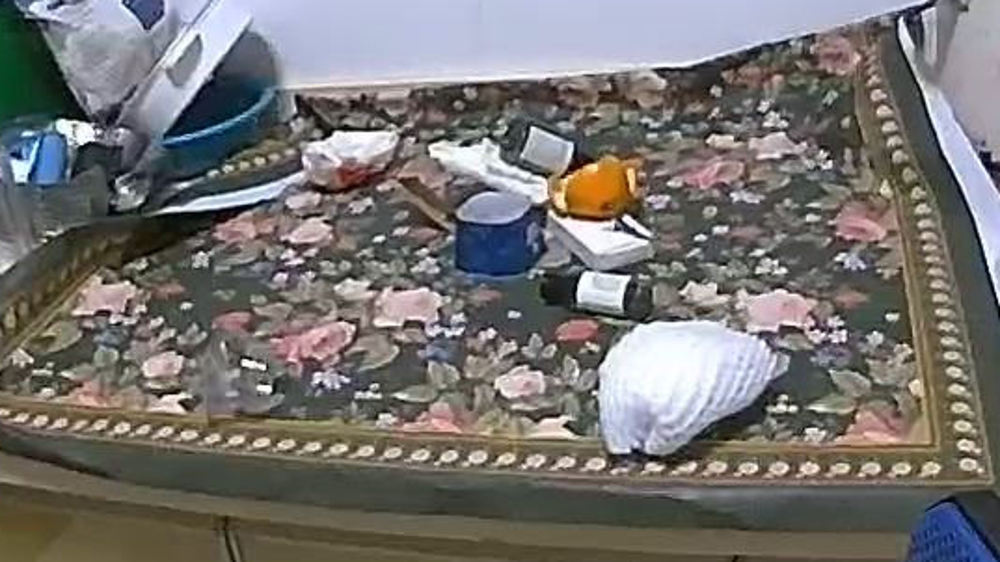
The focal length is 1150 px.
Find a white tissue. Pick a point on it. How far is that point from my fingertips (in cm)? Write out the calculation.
Where the fingertips would meet: at (448, 490), depth ~ 12.9 cm
White tissue: at (671, 376), depth ~ 59.8 cm
Forward = object depth - fingertip depth = 59.8 - 12.9 = 46.9 cm
Right of the fingertips ~ 12.3 cm
Down from the fingertips ~ 7.1 cm
Straight-line distance = sqrt(forward**2 + right**2 + down**2) = sqrt(46.9**2 + 12.3**2 + 7.1**2) = 49.0 cm
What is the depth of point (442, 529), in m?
0.626
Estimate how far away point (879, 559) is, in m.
0.563
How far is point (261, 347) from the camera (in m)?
0.778
